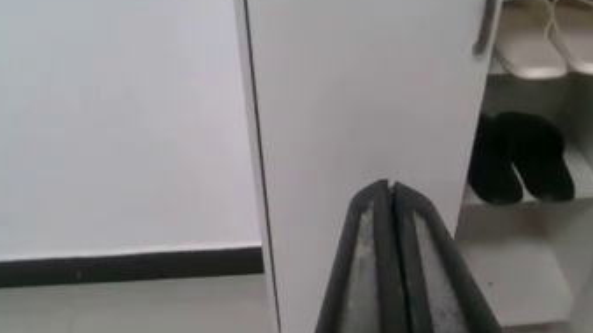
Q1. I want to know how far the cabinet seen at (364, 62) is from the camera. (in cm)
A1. 55.0

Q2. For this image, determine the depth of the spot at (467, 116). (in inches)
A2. 23.4

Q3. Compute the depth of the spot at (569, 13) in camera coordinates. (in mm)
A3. 680

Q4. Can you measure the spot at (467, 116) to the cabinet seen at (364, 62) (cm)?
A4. 13.1

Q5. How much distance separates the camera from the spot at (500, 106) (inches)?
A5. 35.2

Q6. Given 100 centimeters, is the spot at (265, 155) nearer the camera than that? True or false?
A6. True

